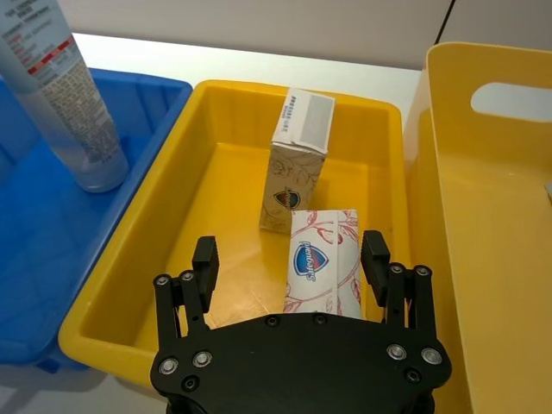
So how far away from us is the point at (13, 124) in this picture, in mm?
Roughly 297 millimeters.

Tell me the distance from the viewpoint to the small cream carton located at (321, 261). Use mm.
Roughly 155 millimeters.

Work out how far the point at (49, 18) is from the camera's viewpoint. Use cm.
Roughly 19.2 centimeters.

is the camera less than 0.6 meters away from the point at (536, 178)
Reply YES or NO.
YES.

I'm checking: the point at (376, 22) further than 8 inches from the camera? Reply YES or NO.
YES.

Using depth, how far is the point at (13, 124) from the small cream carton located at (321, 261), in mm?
Roughly 307 millimeters.

